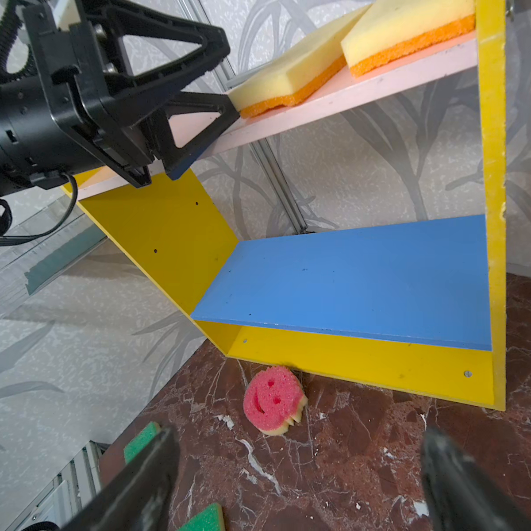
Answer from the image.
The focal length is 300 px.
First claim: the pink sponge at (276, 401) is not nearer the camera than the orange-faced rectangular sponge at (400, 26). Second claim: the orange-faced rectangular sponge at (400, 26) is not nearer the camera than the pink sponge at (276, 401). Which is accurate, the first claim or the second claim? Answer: The first claim.
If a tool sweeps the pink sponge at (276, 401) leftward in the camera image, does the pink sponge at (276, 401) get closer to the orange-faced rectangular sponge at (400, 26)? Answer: No.
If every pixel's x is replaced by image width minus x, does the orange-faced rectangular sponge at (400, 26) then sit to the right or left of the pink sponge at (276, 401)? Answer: Left.
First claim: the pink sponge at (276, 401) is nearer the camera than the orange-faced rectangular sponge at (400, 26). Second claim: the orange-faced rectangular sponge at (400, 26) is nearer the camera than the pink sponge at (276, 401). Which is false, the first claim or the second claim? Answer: The first claim.
